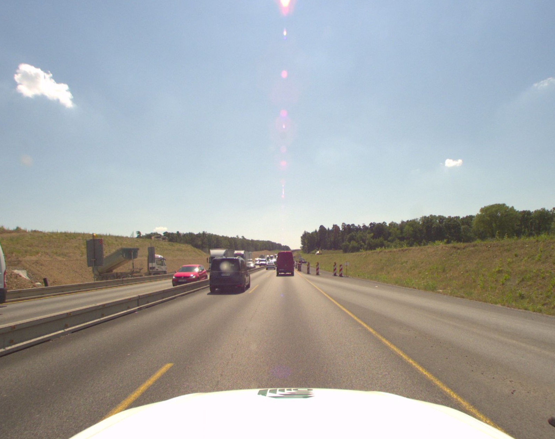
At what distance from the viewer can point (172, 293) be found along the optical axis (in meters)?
14.4

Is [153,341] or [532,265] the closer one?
[153,341]

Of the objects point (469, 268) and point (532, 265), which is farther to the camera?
point (469, 268)

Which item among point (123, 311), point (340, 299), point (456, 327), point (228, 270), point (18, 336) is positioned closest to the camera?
point (18, 336)

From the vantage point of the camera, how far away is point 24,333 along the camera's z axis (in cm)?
616

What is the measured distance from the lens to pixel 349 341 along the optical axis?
6079mm

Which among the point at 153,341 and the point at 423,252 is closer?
the point at 153,341

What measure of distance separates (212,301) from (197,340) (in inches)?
270

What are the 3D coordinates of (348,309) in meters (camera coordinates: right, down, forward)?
(2.25, 2.82, 10.40)

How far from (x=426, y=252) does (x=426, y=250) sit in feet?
1.91

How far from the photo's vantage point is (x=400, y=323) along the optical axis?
788 centimetres

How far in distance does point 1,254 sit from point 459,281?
21.6m

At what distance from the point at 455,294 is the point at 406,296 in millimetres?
2401

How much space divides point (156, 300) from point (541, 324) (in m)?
11.8

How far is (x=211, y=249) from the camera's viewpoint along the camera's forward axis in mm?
50281

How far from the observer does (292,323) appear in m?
8.09

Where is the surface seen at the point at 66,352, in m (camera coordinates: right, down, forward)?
(-3.67, 2.28, 5.67)

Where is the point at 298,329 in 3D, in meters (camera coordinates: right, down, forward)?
(0.48, 2.43, 7.28)

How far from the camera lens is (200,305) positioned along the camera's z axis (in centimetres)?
1190

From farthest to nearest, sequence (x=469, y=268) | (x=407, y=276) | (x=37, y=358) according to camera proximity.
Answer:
(x=407, y=276), (x=469, y=268), (x=37, y=358)

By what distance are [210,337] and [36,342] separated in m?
3.27

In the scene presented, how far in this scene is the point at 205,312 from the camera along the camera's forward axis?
1023 centimetres

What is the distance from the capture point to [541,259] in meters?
15.9
